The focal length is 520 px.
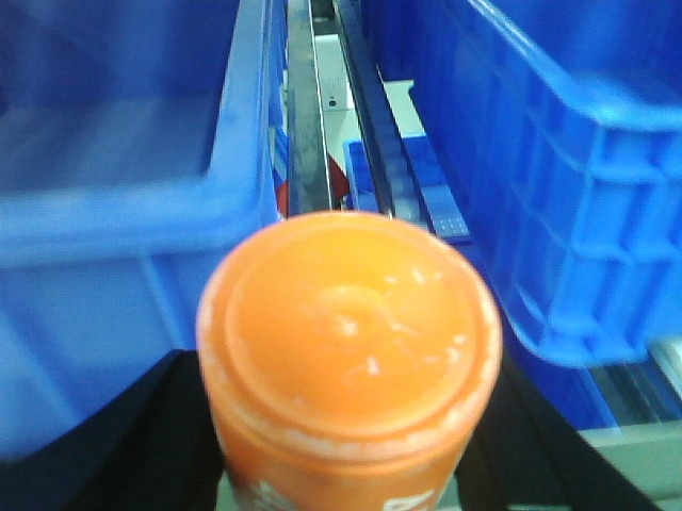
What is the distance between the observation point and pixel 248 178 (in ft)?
0.607

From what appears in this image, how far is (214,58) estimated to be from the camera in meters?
0.582

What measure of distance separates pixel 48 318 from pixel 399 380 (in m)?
0.179

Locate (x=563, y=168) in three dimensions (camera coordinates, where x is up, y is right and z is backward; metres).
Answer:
(0.030, 0.114, -0.257)

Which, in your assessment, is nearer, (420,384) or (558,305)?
(420,384)

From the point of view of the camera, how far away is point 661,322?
0.293 metres

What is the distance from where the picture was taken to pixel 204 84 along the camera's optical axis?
0.600 meters

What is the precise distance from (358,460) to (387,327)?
0.74 inches

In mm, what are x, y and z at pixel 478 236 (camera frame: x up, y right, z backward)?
(-5, 113, -396)

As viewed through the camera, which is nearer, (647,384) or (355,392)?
(355,392)

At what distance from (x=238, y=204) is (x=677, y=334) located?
27.7cm

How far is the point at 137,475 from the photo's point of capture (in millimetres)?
93

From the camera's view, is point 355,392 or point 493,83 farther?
point 493,83

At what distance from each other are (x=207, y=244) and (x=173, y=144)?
37.7 cm

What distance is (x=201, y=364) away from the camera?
0.246 feet

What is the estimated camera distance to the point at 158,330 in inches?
8.56

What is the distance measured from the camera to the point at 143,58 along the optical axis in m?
0.581

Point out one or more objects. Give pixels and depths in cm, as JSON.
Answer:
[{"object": "orange cylinder", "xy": [350, 329], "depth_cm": 7.7}]
